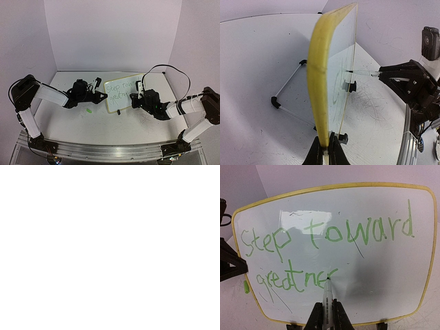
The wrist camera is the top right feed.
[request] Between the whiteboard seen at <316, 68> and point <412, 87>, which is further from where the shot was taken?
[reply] point <412, 87>
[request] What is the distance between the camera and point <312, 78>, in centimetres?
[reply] approximately 4.0 cm
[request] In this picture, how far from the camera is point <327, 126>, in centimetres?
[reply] approximately 6.1 cm
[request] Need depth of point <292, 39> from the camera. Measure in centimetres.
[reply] approximately 36.0 cm
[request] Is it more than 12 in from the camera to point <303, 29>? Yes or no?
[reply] yes
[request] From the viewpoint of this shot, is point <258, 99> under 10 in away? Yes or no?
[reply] yes
